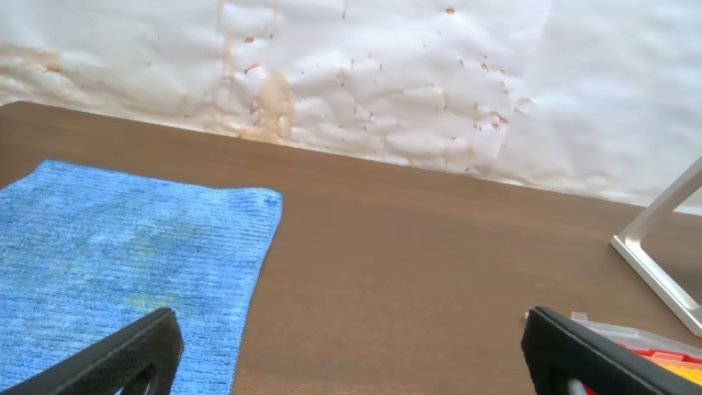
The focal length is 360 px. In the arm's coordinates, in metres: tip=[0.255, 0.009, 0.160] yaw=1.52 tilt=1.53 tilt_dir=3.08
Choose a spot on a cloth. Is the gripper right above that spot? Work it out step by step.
Cloth: at (125, 245)
Spot straight below the gripper: below the picture
Error right in the picture ≈ -0.195 m
Error up in the picture ≈ 0.192 m
Picture right, in the arm's axes = (cos(yaw), sin(yaw)) = (cos(1.52), sin(1.52)) = (0.051, 0.999)
Picture up, in the arm's axes = (-sin(yaw), cos(yaw)) = (-0.999, 0.051)
Move = error right · picture right + error up · picture up = -0.195 · (0.051, 0.999) + 0.192 · (-0.999, 0.051) = (-0.202, -0.185) m
Goal = tip + move = (0.255, 0.009) + (-0.202, -0.185) = (0.053, -0.176) m
Distance to move = √((-0.202)² + (-0.185)²) = 0.274 m
Lined up (within 0.02 m)? 0.274 ≥ 0.02, so no
